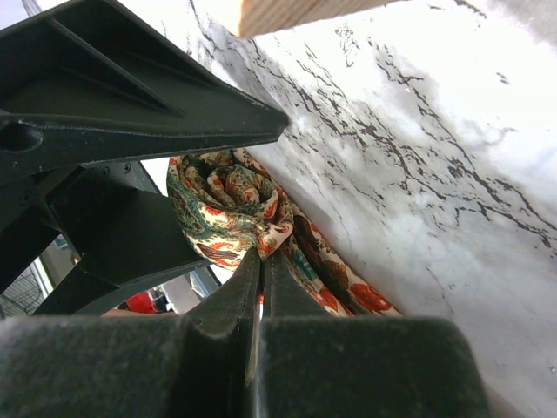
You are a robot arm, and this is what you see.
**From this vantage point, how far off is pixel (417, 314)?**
About 4.6 in.

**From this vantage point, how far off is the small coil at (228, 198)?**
About 5.7 in.

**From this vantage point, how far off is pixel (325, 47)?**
About 3.9 in.

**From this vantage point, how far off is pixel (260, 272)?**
About 4.7 in.

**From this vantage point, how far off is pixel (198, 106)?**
About 4.6 in.

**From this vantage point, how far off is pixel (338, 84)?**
About 3.9 in.

